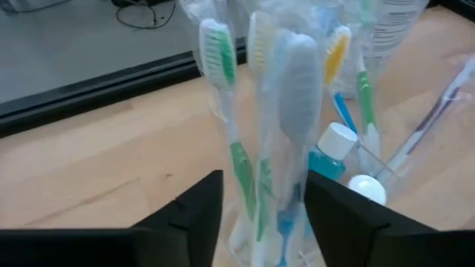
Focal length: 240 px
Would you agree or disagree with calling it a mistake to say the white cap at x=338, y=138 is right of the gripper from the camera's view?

Disagree.

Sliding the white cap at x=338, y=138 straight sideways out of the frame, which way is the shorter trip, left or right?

Right.

